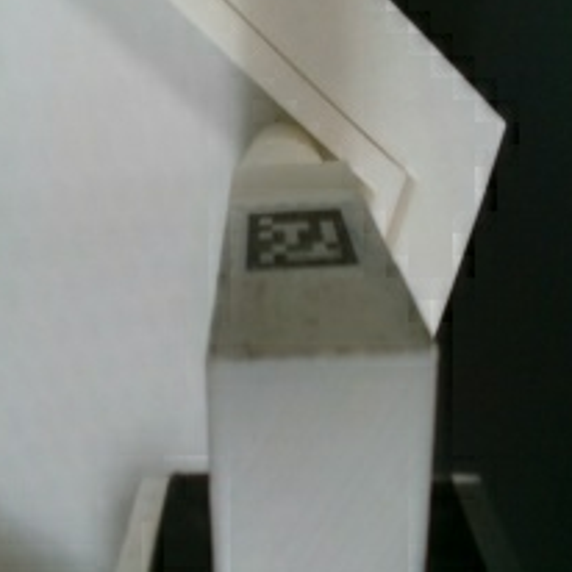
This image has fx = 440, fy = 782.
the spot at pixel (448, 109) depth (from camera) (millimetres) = 126
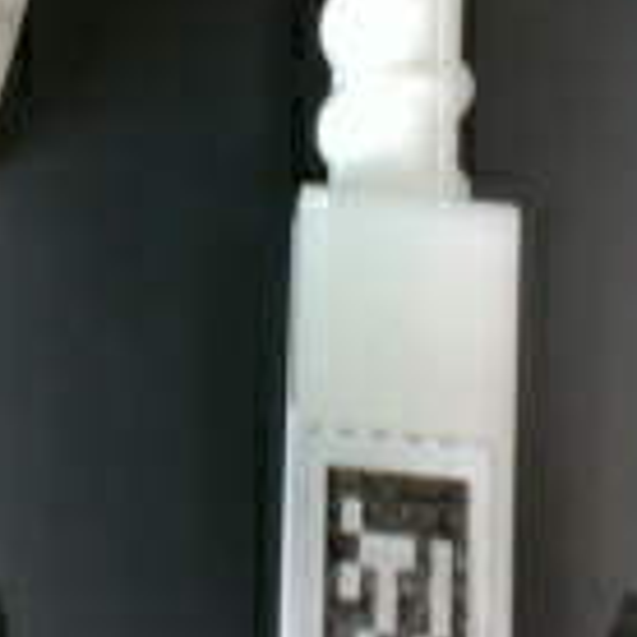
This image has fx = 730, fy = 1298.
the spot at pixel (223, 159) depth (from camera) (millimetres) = 128
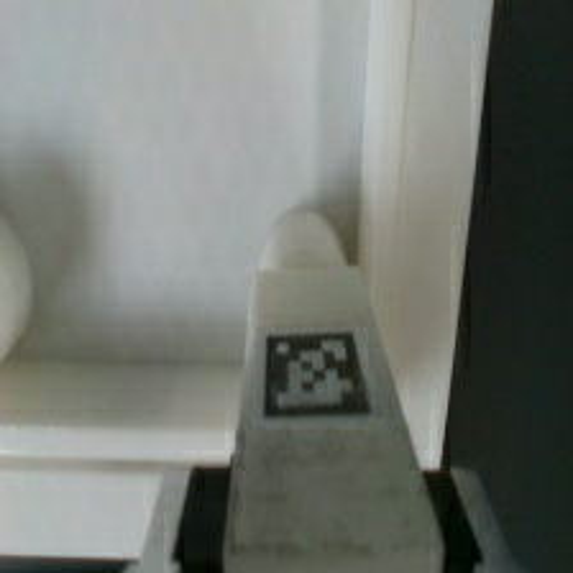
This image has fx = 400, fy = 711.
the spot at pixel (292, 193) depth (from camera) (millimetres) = 141
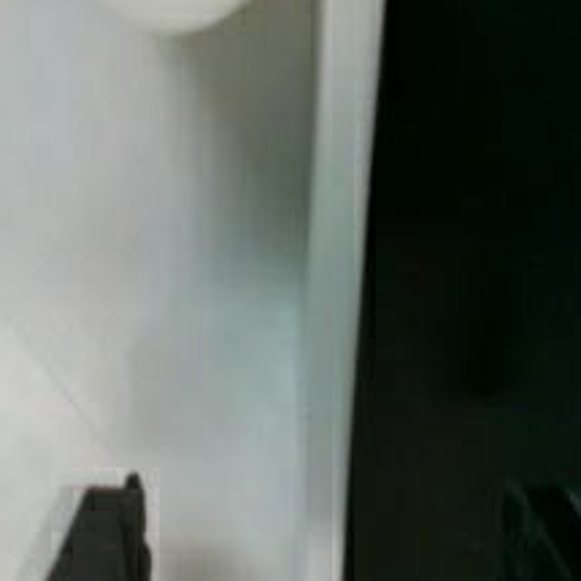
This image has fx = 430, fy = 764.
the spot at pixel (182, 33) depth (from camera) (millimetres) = 81
